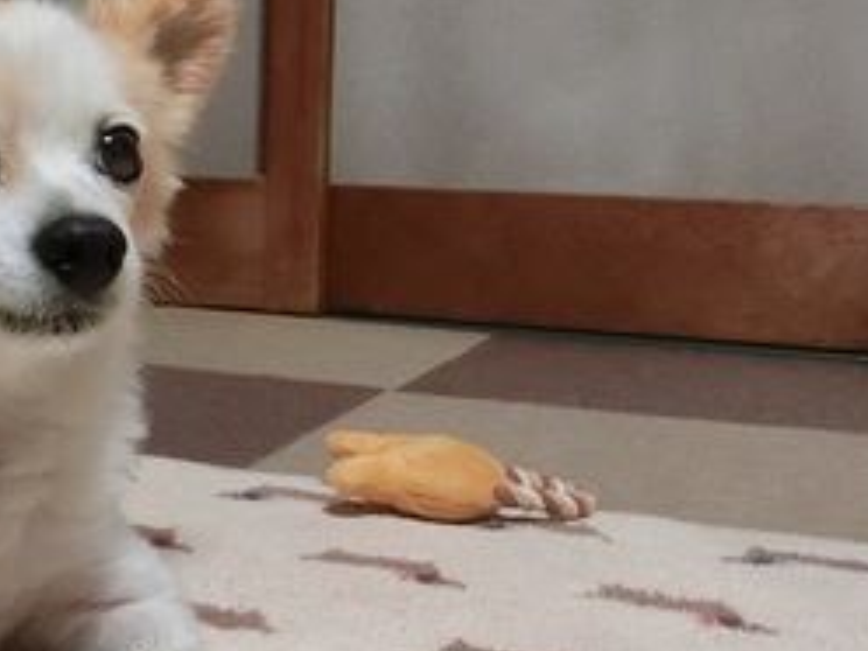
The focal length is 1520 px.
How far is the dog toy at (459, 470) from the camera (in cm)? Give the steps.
Edges: (325, 484), (592, 497)
Real span ≈ 11.3 cm
Span in pixels = √((592 − 325)² + (497 − 484)²) = 267 px
Depth = focal length × real span / span in pixels = 1520 × 11.3 / 267 = 64.3 cm
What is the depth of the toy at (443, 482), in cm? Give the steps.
Edges: (323, 479), (588, 493)
Real span ≈ 11.2 cm
Span in pixels = √((588 − 323)² + (493 − 479)²) = 265 px
Depth = focal length × real span / span in pixels = 1520 × 11.2 / 265 = 64.2 cm
